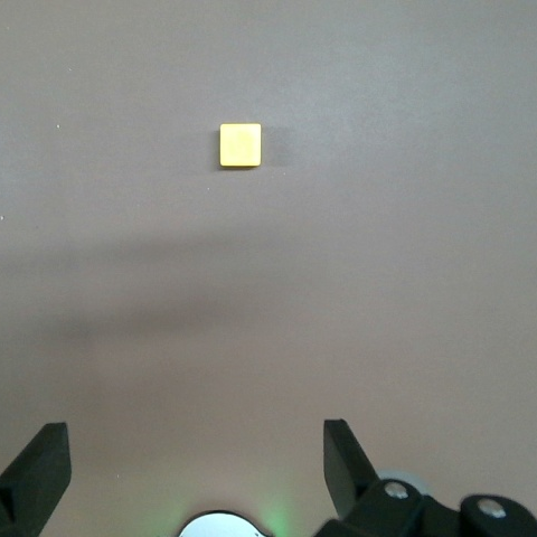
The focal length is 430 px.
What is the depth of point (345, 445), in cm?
12.8
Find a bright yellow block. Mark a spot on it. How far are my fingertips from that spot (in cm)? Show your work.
Where the fingertips would meet: at (196, 427), depth ≈ 16.4 cm
Bright yellow block: at (241, 139), depth ≈ 53.6 cm
Forward = object depth - fingertip depth = 53.6 - 16.4 = 37.2 cm
Right of the fingertips ≈ 3.0 cm
Down from the fingertips ≈ -22.2 cm
Distance = sqrt(forward^2 + right^2 + down^2) = sqrt(37.2^2 + 3.0^2 + (-22.2)^2) = 43.4 cm
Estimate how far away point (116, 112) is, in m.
0.574
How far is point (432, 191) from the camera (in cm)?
57.9
